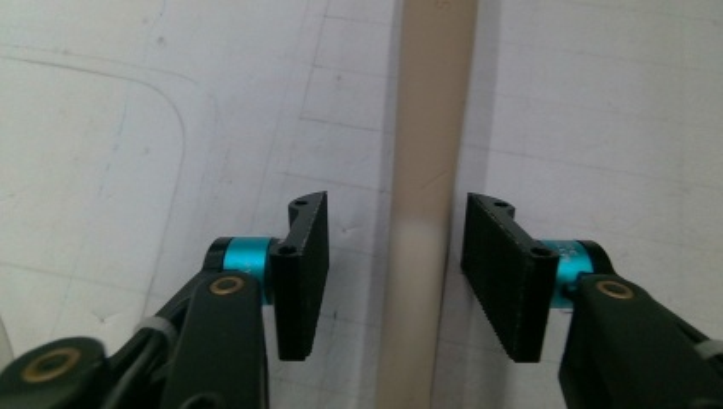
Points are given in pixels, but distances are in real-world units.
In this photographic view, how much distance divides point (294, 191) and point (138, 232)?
0.163 ft

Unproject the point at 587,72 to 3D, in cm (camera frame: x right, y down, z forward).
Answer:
(7.3, -4.3, 11.9)

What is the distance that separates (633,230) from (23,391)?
13.9 cm

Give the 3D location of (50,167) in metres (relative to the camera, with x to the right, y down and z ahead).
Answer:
(-0.102, -0.012, 0.120)

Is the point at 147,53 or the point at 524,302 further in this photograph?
the point at 147,53

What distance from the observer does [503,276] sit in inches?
2.83

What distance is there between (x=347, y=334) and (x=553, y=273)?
0.061 meters

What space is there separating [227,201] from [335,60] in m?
0.058

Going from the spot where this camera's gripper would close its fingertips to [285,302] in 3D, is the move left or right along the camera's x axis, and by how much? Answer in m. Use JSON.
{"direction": "left", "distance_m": 0.025}

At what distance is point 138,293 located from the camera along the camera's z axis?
0.360 ft

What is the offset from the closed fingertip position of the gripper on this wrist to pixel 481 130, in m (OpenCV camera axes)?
(0.028, -0.031, 0.003)

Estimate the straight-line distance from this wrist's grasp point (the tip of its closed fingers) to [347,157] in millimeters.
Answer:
26

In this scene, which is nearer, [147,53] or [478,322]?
[478,322]

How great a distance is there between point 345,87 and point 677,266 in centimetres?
11.3

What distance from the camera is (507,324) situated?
0.231ft

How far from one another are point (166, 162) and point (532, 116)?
11.8 cm

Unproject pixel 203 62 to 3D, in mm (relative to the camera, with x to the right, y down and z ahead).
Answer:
(-54, -49, 126)

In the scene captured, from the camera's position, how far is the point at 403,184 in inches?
4.27

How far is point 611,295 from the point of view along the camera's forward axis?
60 mm

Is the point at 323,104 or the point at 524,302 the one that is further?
the point at 323,104

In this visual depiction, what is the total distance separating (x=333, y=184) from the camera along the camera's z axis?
0.115 meters

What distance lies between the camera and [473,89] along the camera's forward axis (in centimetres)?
12.0

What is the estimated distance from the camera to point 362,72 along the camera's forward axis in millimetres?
122

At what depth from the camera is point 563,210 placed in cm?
11.0

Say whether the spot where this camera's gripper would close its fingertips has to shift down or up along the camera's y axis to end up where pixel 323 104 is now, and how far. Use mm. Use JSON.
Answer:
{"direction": "up", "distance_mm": 40}

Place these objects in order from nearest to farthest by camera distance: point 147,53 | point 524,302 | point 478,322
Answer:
point 524,302, point 478,322, point 147,53

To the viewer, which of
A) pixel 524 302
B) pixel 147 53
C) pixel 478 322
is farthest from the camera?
pixel 147 53
